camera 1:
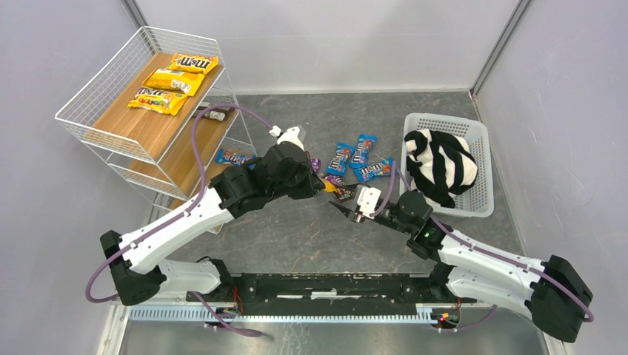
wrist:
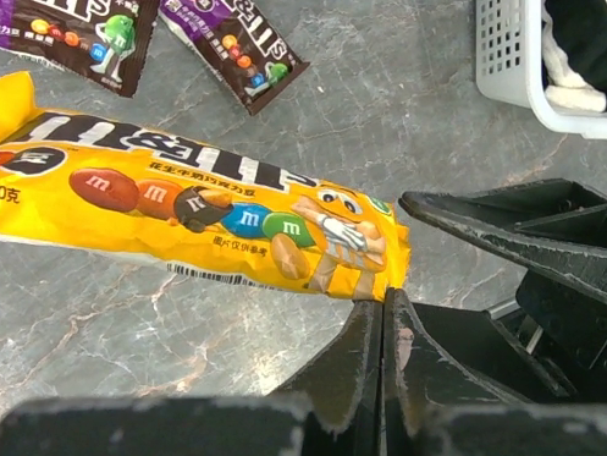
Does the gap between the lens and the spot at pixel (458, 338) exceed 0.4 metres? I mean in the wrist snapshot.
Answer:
No
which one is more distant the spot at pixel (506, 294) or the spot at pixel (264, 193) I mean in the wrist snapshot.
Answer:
spot at pixel (506, 294)
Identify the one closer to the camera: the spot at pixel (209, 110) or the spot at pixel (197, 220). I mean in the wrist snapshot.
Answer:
spot at pixel (197, 220)
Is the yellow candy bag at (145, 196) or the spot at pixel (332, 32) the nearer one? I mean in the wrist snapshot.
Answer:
yellow candy bag at (145, 196)
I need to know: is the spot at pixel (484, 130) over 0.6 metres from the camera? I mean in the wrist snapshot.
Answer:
No
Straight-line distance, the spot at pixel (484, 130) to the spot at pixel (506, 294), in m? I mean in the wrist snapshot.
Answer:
0.161
